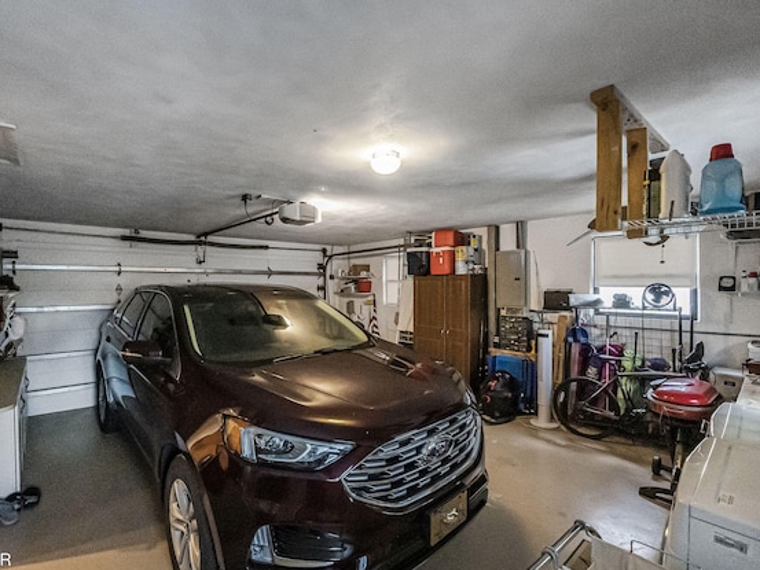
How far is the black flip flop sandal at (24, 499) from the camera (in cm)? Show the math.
Endpoints: (8, 501), (39, 487)
Physical span ≈ 24.5 cm
Span in pixels = √((39 − 8)² + (501 − 487)²) = 34 px
Focal length ≈ 380 px
Depth = focal length × physical span / span in pixels = 380 × 24.5 / 34 = 273.8 cm
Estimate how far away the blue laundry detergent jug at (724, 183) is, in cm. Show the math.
Endpoints: (722, 143), (722, 214)
Physical span ≈ 30.5 cm
Span in pixels = 214 − 143 = 71 px
Depth = focal length × physical span / span in pixels = 380 × 30.5 / 71 = 163.2 cm
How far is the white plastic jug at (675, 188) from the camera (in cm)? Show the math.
Endpoints: (676, 149), (675, 218)
Physical span ≈ 30.5 cm
Span in pixels = √((676 − 675)² + (218 − 149)²) = 69 px
Depth = focal length × physical span / span in pixels = 380 × 30.5 / 69 = 168.0 cm
